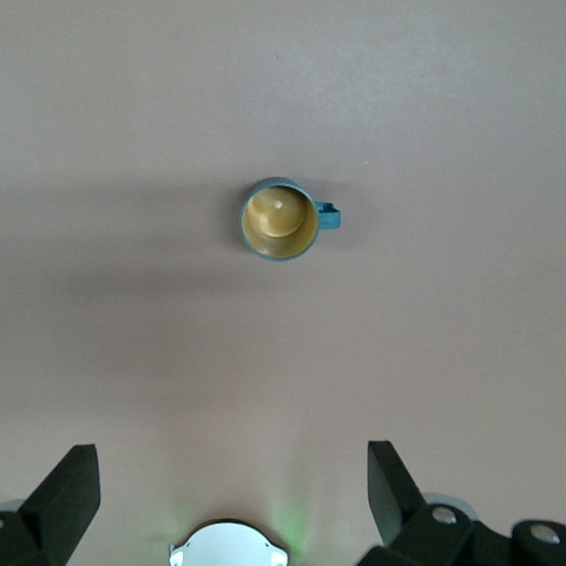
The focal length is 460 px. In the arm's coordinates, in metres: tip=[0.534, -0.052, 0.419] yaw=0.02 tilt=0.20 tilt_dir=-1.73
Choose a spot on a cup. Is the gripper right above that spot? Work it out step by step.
Cup: pixel (282, 218)
Going straight down, the gripper lands at: (262, 230)
Gap right in the image: about 0.023 m
Gap up in the image: about 0.014 m
Image right, in the arm's axes = (cos(yaw), sin(yaw)) = (cos(0.02), sin(0.02)) = (1.000, 0.020)
Image up, in the arm's axes = (-sin(yaw), cos(yaw)) = (-0.020, 1.000)
Move = gap right * image right + gap up * image up = 0.023 * (1.000, 0.020) + 0.014 * (-0.020, 1.000) = (0.023, 0.014) m
Target = tip + move = (0.534, -0.052) + (0.023, 0.014) = (0.557, -0.038) m
Length of the move = sqrt(0.023^2 + 0.014^2) = 0.027 m
Lined up (within 0.02 m)? 0.027 >= 0.02, so no
